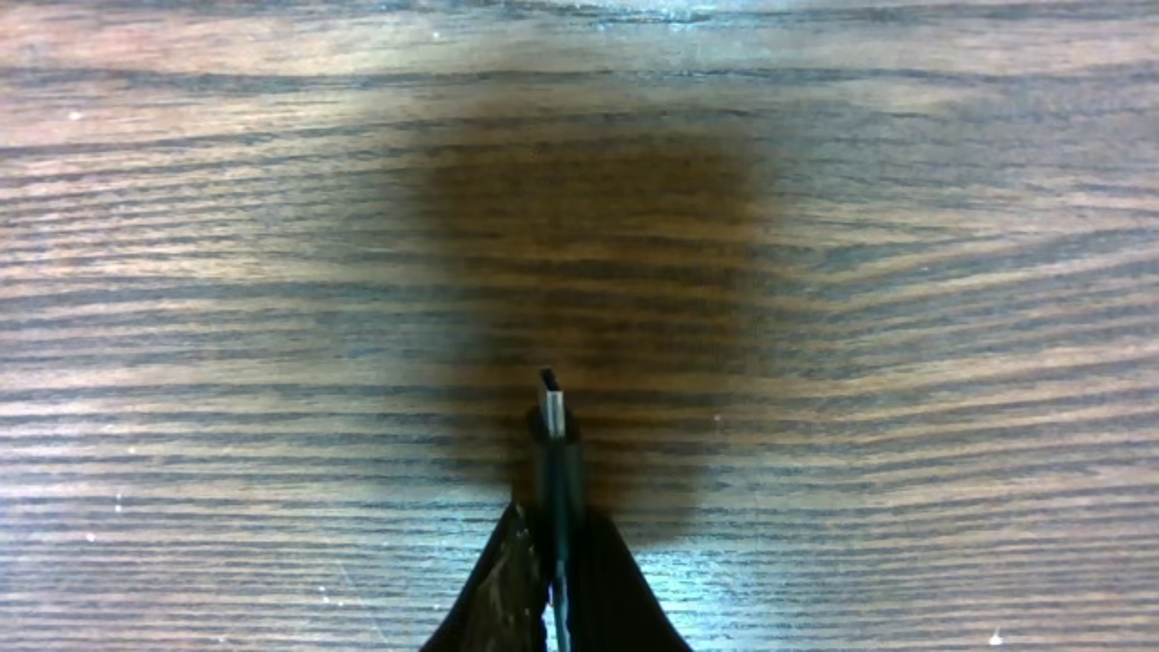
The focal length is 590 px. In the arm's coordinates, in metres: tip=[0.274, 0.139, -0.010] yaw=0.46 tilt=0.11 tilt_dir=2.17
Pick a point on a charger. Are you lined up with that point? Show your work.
Charger: at (556, 477)
Spot straight below the gripper: (573, 524)
Gap right in the picture ≈ -0.003 m
Gap up in the picture ≈ 0.013 m
Picture right, in the arm's axes = (cos(yaw), sin(yaw)) = (cos(0.46), sin(0.46)) = (0.896, 0.444)
Picture up, in the arm's axes = (-sin(yaw), cos(yaw)) = (-0.444, 0.896)
Move = gap right · picture right + gap up · picture up = -0.003 · (0.896, 0.444) + 0.013 · (-0.444, 0.896) = (-0.008, 0.010) m
Target = tip + move = (0.274, 0.139) + (-0.008, 0.010) = (0.266, 0.149) m
Length of the move = √((-0.008)² + 0.010²) = 0.013 m
Lined up (within 0.02 m)? 0.013 < 0.02, so yes
